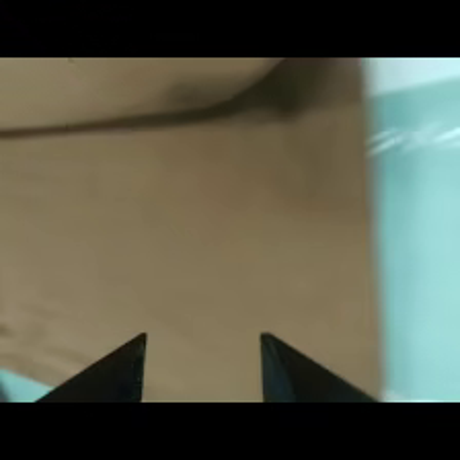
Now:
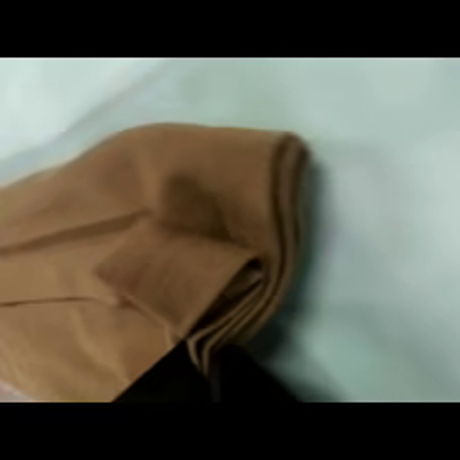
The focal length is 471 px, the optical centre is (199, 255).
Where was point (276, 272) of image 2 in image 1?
out of view
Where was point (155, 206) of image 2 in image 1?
out of view
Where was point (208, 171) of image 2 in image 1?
out of view
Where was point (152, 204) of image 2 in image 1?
out of view
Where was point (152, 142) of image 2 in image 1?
out of view
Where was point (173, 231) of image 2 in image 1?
out of view
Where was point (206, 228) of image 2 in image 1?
out of view
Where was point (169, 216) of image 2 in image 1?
out of view
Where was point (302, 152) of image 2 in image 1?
out of view
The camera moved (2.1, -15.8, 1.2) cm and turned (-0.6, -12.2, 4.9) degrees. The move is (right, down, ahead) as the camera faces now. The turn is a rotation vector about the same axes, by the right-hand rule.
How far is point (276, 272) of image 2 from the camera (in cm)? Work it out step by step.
Same point in image 1: out of view, so can't triangulate
Estimated depth ~ 16.6 cm
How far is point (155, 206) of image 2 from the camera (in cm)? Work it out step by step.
Same point in image 1: out of view, so can't triangulate
Estimated depth ~ 18.8 cm
